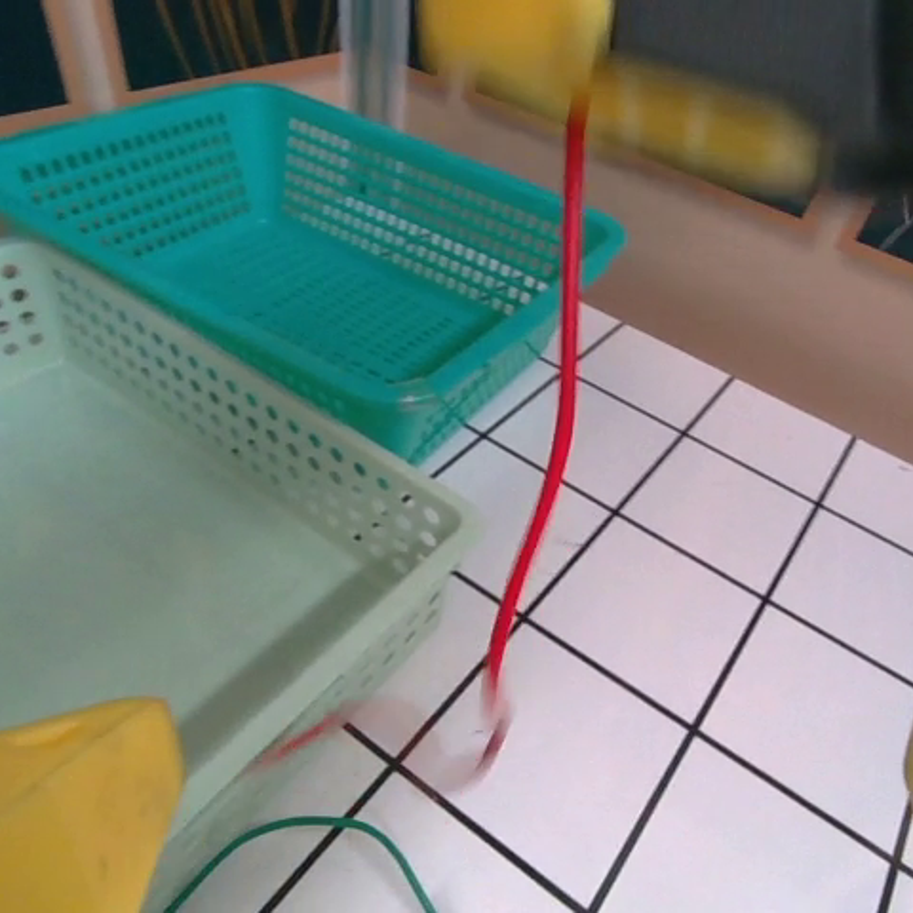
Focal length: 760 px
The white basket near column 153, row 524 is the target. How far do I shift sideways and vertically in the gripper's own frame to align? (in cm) left: 20.3 cm, down: 13.3 cm
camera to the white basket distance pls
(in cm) ~39.4 cm
